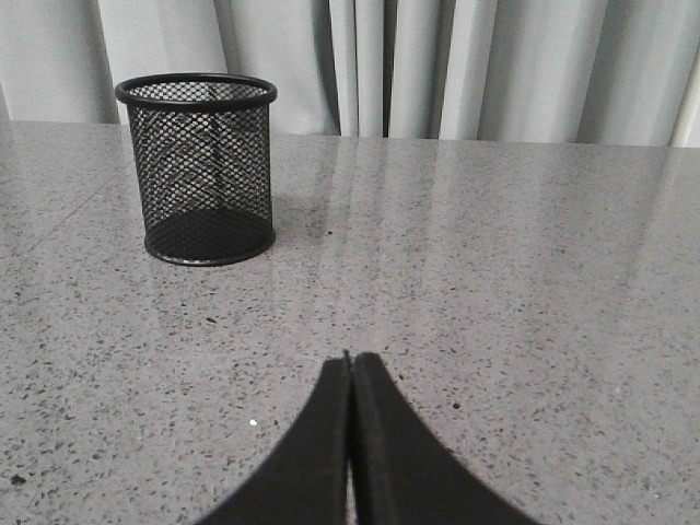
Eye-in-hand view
The bucket appears at a camera distance of 29.1 cm.
From the image, the width of the bucket is estimated at 7.4 cm.
The maximum extent of the bucket is roughly 12.6 cm.
